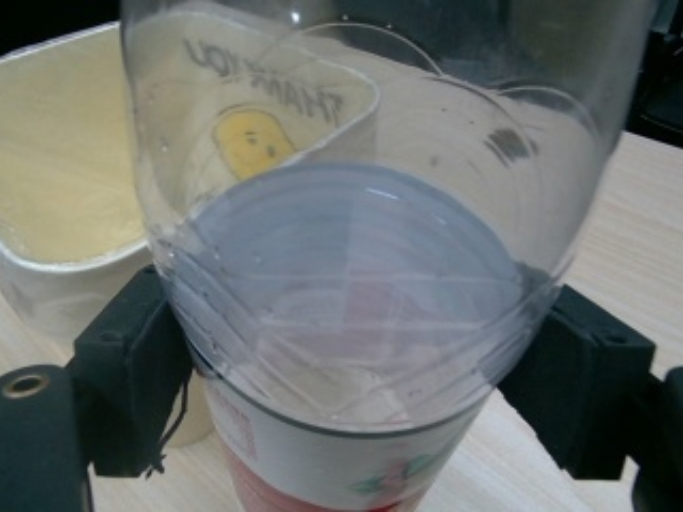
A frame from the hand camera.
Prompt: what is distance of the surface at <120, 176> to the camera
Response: 27.8 cm

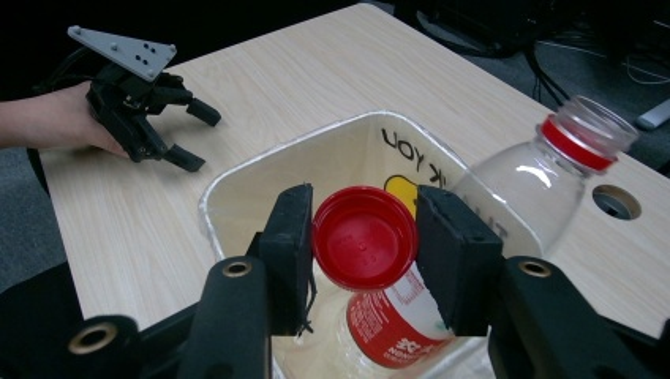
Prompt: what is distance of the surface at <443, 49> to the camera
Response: 57.2 cm

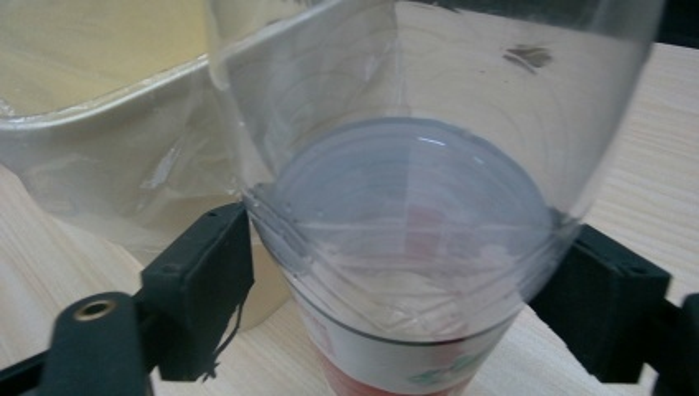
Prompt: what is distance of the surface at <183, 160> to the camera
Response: 10.8 cm

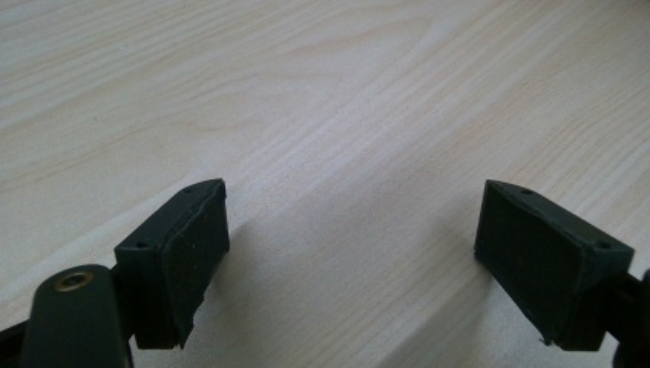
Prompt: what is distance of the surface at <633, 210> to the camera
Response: 11.8 cm

